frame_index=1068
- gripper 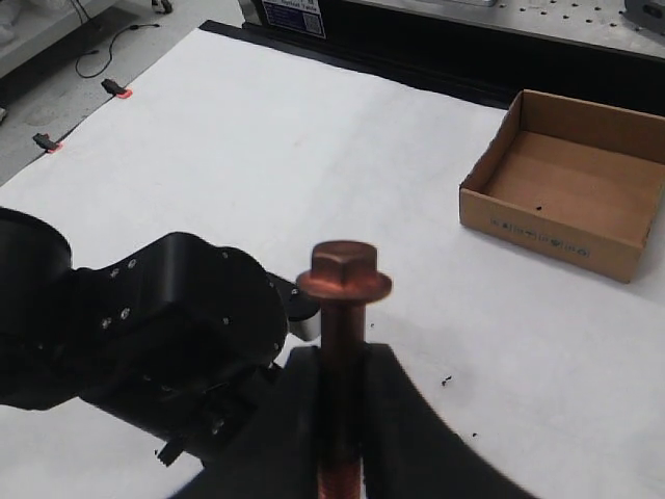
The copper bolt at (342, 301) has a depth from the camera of 4 in.
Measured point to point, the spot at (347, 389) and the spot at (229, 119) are 24 in apart.
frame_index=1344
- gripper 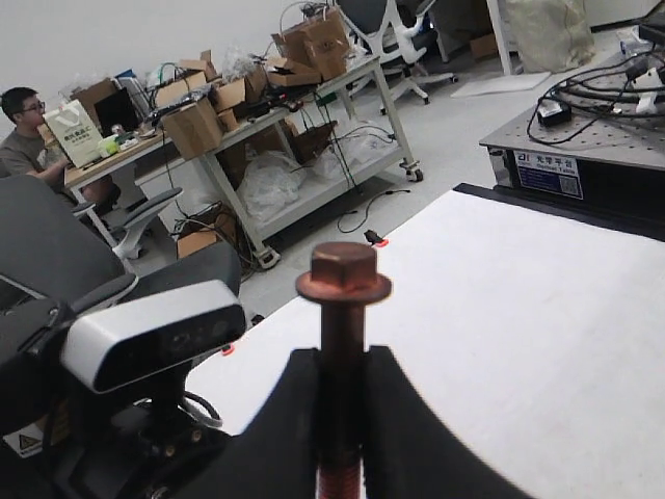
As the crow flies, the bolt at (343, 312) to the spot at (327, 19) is 95 in.
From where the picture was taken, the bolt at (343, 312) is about 4 in away.
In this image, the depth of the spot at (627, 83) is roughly 29 in.
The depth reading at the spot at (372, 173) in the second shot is 100 in.
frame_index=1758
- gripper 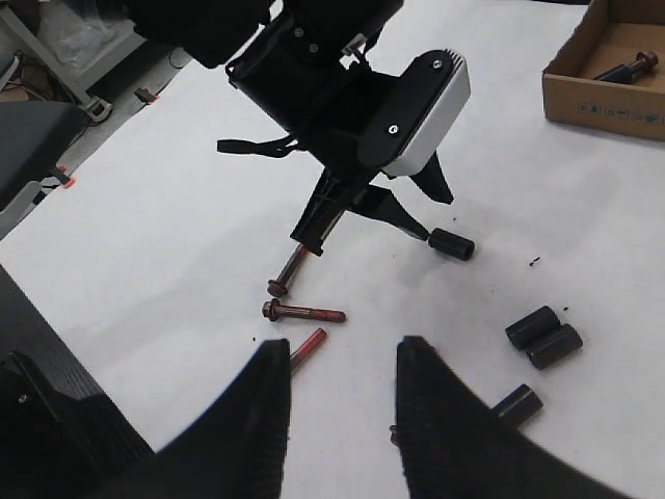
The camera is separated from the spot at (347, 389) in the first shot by 4 in.
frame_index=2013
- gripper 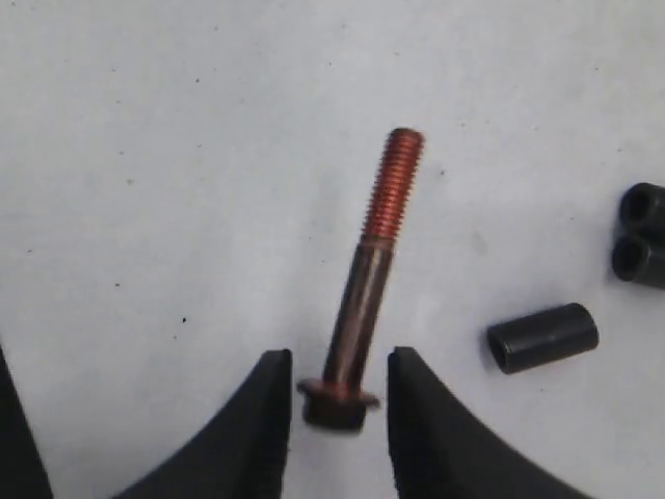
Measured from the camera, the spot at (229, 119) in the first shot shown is 26 in away.
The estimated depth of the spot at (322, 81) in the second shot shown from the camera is 93 in.
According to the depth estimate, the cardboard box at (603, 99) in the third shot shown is 17 in from the camera.
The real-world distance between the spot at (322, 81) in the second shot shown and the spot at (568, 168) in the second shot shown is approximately 70 in.
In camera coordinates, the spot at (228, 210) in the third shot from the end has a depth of 97 in.
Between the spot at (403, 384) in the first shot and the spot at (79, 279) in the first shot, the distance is 8 in.
